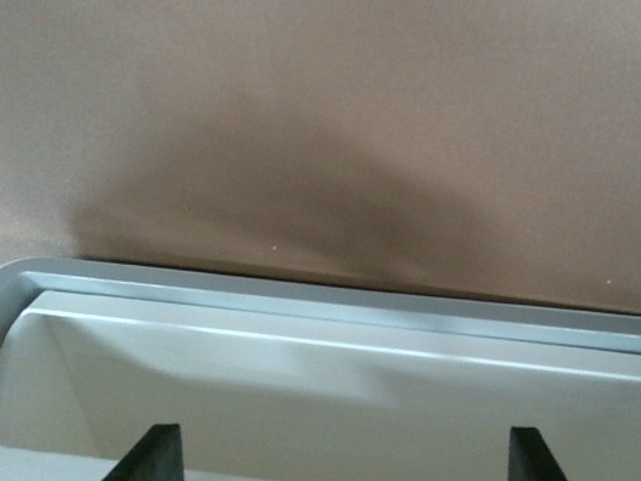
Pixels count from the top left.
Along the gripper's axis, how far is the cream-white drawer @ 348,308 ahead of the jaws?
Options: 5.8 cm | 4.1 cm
4.1 cm
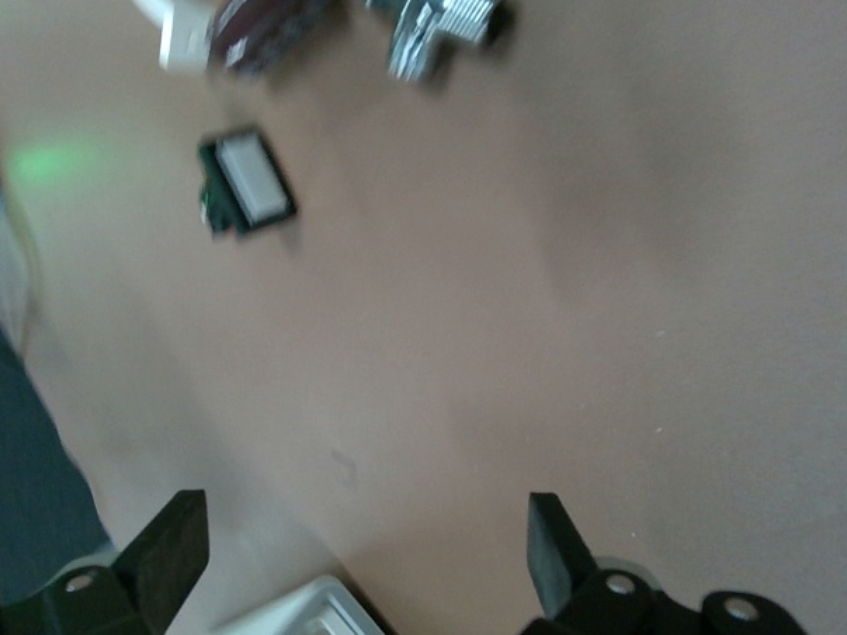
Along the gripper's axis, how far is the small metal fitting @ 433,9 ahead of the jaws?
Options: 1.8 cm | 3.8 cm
3.8 cm
